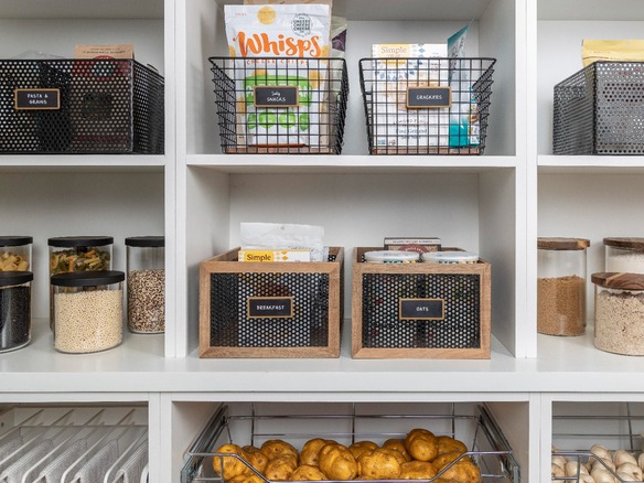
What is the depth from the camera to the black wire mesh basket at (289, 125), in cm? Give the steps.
Edges: (214, 103), (347, 103)
Real size across the line of sight ≈ 28.6 cm
Size in the image = 347 - 214 = 133 px
Focal length ≈ 540 px
Depth = focal length · real size / size in the image = 540 · 28.6 / 133 = 116.1 cm
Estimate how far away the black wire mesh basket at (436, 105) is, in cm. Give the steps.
Edges: (362, 105), (490, 105)
Real size across the line of sight ≈ 27.8 cm
Size in the image = 490 - 362 = 128 px
Depth = focal length · real size / size in the image = 540 · 27.8 / 128 = 117.3 cm
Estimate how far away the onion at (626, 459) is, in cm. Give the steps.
Edges: (612, 460), (637, 460)
Real size across the line of sight ≈ 5.8 cm
Size in the image = 637 - 612 = 25 px
Depth = focal length · real size / size in the image = 540 · 5.8 / 25 = 125.3 cm
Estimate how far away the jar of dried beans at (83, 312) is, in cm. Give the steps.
Edges: (86, 271), (86, 353)
Real size across the line of sight ≈ 17.6 cm
Size in the image = 353 - 271 = 82 px
Depth = focal length · real size / size in the image = 540 · 17.6 / 82 = 115.9 cm
